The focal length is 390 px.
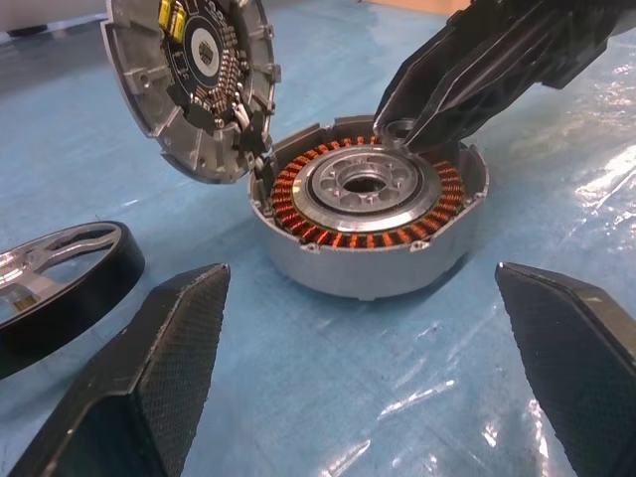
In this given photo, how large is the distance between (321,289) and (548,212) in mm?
116

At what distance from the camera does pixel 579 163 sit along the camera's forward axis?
208mm

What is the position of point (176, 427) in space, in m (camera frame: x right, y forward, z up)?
(-0.026, 0.070, -0.034)

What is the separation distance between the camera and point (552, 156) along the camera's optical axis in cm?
21.4

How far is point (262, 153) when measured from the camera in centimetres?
16.7

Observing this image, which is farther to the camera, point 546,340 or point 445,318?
point 445,318

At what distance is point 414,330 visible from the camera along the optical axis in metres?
0.138

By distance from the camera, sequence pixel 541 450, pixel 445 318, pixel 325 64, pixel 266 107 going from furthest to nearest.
pixel 325 64 > pixel 266 107 > pixel 445 318 > pixel 541 450

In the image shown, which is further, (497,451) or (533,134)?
(533,134)

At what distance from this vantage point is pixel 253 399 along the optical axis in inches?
4.84

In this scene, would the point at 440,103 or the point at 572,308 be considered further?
the point at 440,103

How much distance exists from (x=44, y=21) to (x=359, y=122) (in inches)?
21.77

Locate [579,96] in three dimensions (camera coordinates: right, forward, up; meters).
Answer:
(0.176, 0.262, 0.097)

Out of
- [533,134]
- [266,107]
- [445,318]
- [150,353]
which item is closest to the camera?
[150,353]

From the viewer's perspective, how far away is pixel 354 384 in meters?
0.125

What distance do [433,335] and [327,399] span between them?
4.3cm

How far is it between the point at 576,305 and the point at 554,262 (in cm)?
9.8

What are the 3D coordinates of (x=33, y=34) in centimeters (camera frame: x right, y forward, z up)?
(-35.8, 48.7, 25.9)

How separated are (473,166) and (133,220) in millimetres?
164

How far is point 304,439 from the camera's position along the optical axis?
0.372ft

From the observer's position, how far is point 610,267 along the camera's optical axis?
0.504 ft

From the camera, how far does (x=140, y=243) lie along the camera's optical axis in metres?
0.186

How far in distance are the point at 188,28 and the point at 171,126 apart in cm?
3.6
